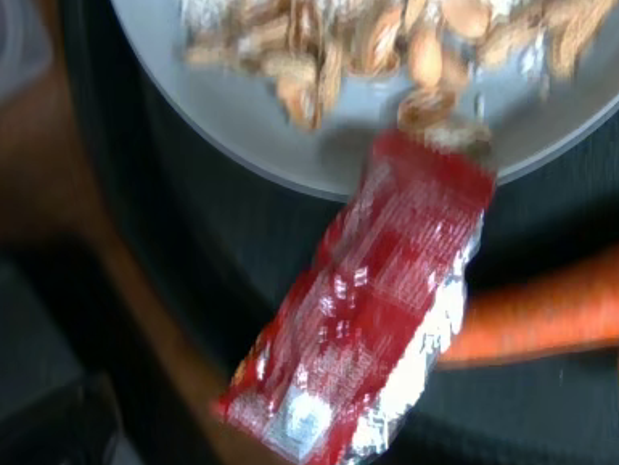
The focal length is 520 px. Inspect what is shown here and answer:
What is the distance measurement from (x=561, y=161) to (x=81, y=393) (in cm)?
15.0

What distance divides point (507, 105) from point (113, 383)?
17.2 cm

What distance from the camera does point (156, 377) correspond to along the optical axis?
0.743 ft

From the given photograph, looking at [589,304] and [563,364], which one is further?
[563,364]

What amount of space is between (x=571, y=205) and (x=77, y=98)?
17.4 cm

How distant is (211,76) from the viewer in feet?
0.606

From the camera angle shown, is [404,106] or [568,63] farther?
[404,106]

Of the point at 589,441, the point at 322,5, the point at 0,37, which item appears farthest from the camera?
the point at 0,37

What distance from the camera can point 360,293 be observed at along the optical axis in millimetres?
145

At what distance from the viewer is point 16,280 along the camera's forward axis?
19.2 cm

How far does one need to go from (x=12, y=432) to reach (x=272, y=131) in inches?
5.14

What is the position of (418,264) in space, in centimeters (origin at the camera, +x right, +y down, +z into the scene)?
(3.0, 0.9, 14.1)

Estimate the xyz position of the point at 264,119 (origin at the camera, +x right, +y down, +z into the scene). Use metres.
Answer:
(-0.015, -0.040, 0.187)

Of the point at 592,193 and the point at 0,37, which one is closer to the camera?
the point at 592,193

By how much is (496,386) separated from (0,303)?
0.583 ft

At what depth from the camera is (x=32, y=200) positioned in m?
0.232

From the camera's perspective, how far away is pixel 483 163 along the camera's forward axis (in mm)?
166

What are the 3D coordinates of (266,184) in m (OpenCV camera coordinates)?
(-0.015, -0.018, 0.196)

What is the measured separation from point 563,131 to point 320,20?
3.27 inches

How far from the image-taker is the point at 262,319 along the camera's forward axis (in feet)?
0.682

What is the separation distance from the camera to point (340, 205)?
19.1cm

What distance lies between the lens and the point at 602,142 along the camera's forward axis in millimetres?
159

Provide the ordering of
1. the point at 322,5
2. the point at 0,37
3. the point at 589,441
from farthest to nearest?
the point at 0,37, the point at 589,441, the point at 322,5
